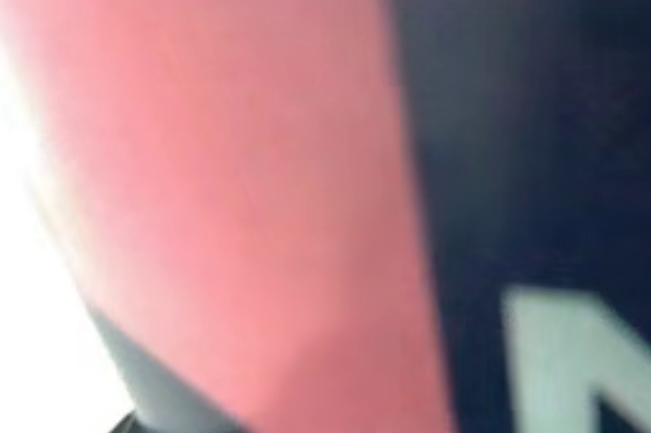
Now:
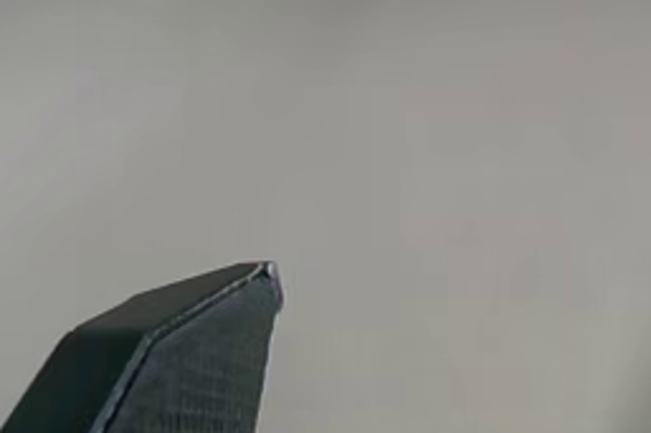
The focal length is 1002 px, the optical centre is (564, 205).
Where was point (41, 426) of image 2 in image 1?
on the gripper
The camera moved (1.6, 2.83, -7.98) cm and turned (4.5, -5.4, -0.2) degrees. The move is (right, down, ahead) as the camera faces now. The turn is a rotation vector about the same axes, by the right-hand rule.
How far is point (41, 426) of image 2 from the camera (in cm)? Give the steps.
In image 1: it moves with the camera, so can't triangulate
Depth by eye ~ 6.6 cm
